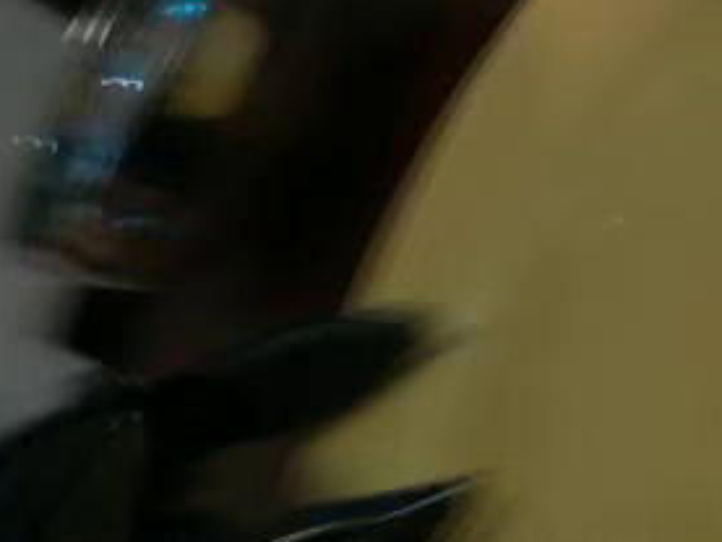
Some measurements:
Given the spot at (152, 181) and the spot at (254, 381), return the one farther from the camera.
spot at (152, 181)
Given the spot at (533, 373) and the spot at (235, 149), return the one farther from the camera.
spot at (235, 149)
i need the depth for the spot at (345, 350)
Report lengths in cm.
23.4
Tell me the distance between the camera and the spot at (480, 204). Report lengths in cm.
23.7
Estimate the real-world distance between the spot at (254, 381) and the spot at (480, 204). Report lengths in cm.
6.4
Range to the spot at (564, 160) (cm)?
22.2
If you stretched a string from the spot at (564, 160) straight to the spot at (345, 350), how long would it be (cm)?
6.3
